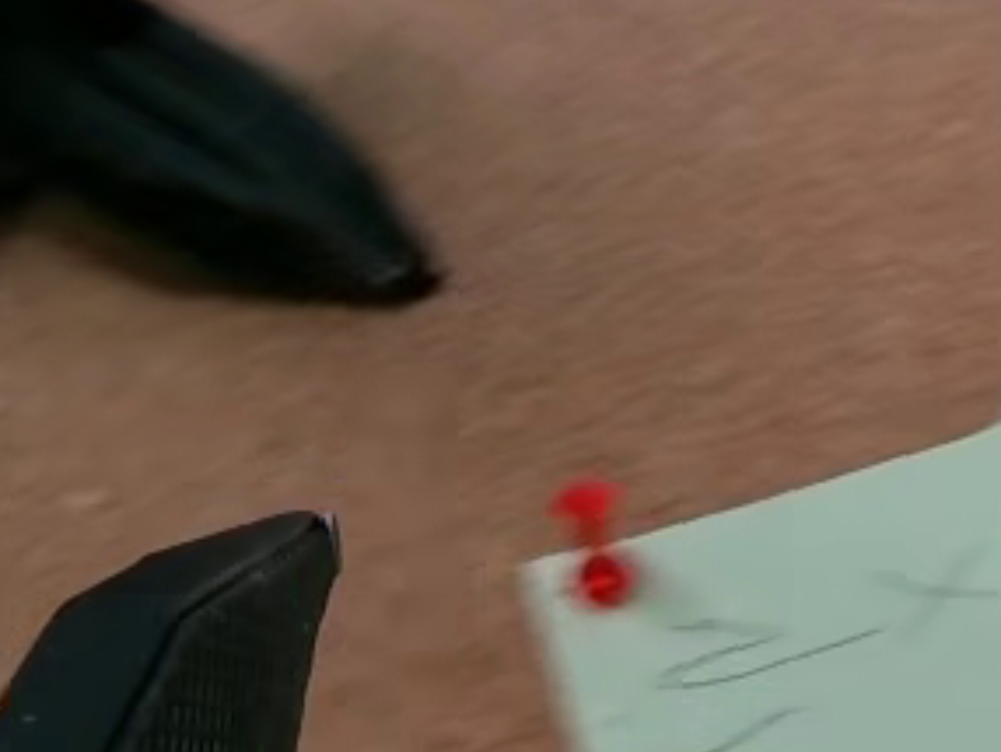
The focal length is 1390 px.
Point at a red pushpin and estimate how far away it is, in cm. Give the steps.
Position in the image: (586, 505)
Edge pixels: (581, 481), (608, 607)
Span in the image = sqrt((608 - 581)^2 + (607 - 481)^2) = 129 px
Actual span ≈ 1.5 cm
Depth = focal length * actual span / span in the image = 1390 * 1.5 / 129 = 16.2 cm
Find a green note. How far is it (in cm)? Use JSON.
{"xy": [929, 652], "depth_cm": 14.7}
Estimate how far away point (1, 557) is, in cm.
17.2
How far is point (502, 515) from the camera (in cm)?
16.9
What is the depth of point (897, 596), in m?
0.153
